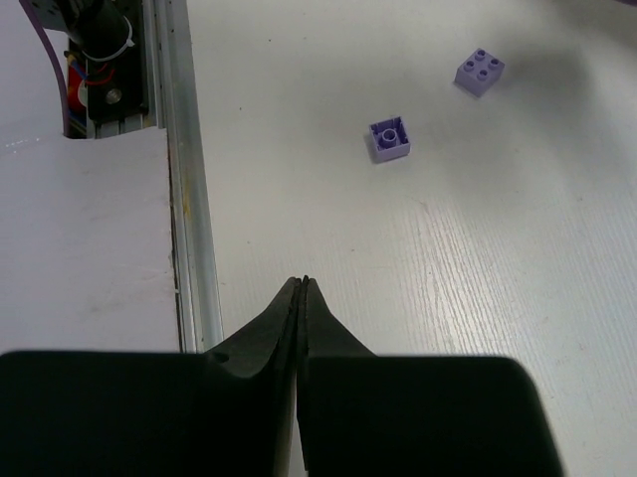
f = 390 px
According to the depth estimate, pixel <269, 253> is 37.5 centimetres from the camera.
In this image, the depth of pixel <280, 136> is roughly 40.8 centimetres.
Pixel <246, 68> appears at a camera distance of 43.8 centimetres.
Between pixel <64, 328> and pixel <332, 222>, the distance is 28.8 centimetres.
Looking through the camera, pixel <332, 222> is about 37.4 centimetres away.
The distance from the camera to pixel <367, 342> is 33.9 centimetres.
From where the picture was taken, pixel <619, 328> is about 31.2 centimetres away.
